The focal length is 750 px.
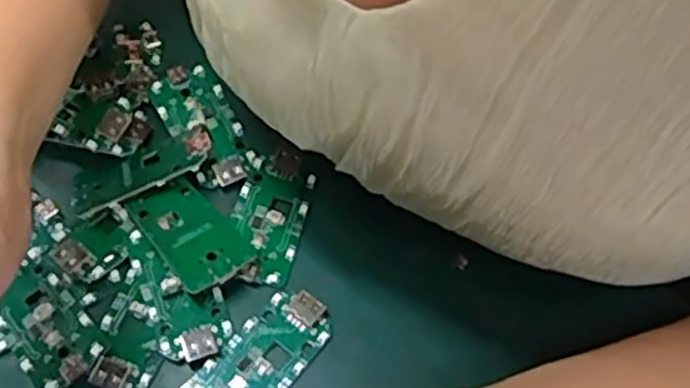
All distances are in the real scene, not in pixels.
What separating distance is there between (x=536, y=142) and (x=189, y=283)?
153 millimetres

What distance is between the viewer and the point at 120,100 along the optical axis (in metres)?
0.335

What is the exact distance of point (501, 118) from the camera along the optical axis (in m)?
0.195

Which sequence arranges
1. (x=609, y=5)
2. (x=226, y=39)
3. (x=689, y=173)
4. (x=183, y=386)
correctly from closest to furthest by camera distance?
1. (x=609, y=5)
2. (x=689, y=173)
3. (x=226, y=39)
4. (x=183, y=386)

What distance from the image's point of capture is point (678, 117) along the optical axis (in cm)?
17.7

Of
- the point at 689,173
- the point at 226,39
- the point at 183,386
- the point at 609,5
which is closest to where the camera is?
the point at 609,5

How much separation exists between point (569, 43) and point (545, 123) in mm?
25

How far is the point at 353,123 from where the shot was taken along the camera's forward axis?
220mm

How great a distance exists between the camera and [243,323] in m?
0.295

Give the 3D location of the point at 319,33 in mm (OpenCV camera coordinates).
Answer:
(-7, -42, 199)

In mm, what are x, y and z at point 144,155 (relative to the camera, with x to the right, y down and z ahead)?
(-89, -17, 331)

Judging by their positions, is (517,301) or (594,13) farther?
(517,301)

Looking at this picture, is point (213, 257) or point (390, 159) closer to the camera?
point (390, 159)

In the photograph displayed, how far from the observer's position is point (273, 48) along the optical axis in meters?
0.207

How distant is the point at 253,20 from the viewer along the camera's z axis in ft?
0.672

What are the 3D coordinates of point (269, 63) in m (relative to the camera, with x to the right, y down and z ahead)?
(-0.021, -0.037, 0.211)

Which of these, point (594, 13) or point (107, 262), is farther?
point (107, 262)

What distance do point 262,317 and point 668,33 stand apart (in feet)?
0.615

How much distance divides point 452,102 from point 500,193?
0.034 m

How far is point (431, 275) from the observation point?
1.026 feet

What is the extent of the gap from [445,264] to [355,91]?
0.127 metres

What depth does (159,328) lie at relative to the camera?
29.2 centimetres
